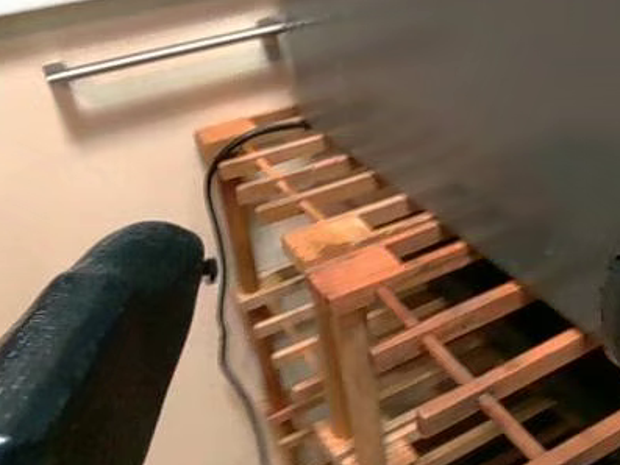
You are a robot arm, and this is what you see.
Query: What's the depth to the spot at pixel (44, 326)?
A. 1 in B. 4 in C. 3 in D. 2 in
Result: C. 3 in
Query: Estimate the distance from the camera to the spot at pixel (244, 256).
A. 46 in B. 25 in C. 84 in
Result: B. 25 in
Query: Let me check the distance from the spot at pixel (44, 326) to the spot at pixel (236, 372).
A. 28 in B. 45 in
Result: A. 28 in
